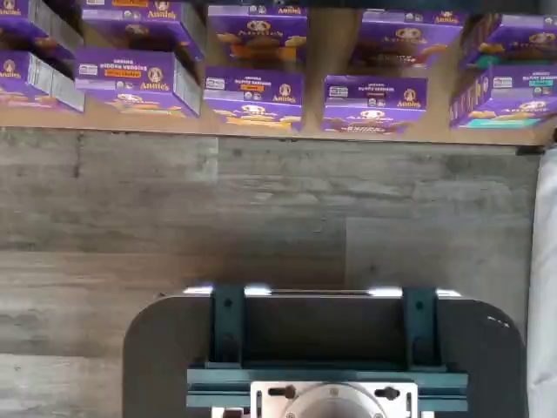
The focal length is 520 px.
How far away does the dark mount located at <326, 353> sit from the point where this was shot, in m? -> 0.672 meters
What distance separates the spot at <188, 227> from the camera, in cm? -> 102.5 centimeters
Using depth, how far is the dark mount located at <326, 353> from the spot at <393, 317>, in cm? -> 9.7 centimeters
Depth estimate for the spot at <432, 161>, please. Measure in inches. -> 39.7 inches
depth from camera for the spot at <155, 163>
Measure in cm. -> 102.7 centimeters
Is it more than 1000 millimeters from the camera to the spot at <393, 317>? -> No
